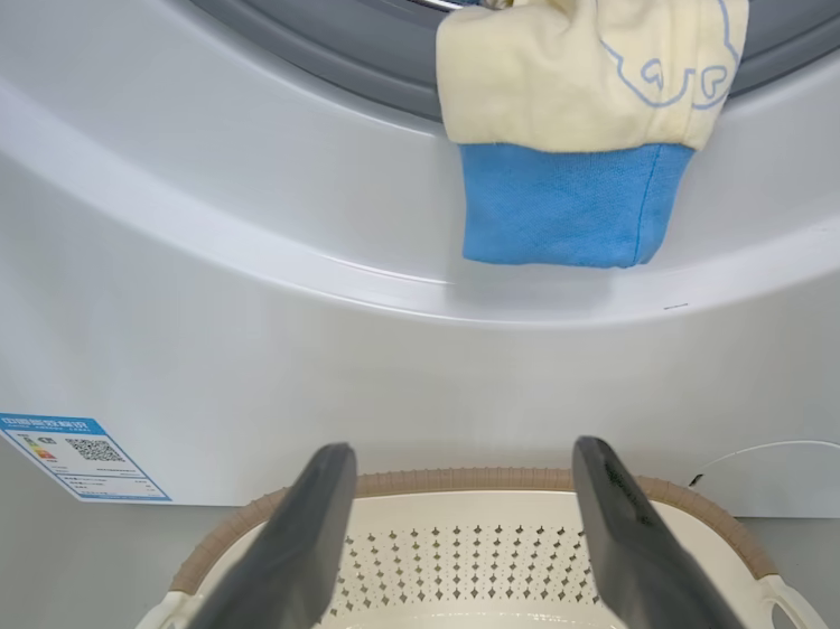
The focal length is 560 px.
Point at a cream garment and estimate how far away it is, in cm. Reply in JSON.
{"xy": [588, 71], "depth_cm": 15.7}
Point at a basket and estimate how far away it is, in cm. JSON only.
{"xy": [464, 619], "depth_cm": 36.5}
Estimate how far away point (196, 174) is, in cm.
19.9
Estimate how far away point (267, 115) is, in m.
0.18
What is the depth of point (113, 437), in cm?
31.2
